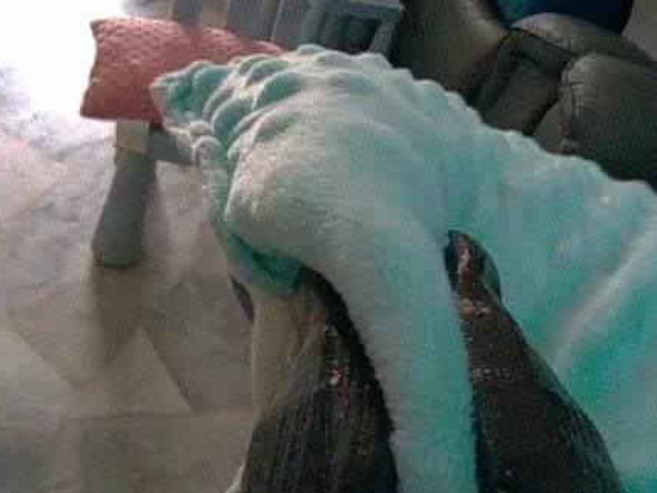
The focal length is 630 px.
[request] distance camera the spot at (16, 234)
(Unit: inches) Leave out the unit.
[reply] 45.3
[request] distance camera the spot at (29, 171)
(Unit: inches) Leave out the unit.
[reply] 49.9
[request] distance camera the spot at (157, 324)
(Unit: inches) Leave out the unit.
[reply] 43.8
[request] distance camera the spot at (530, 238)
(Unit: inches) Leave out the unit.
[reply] 5.0
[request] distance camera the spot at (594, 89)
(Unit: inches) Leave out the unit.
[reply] 38.8
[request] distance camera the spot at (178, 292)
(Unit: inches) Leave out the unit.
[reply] 46.3
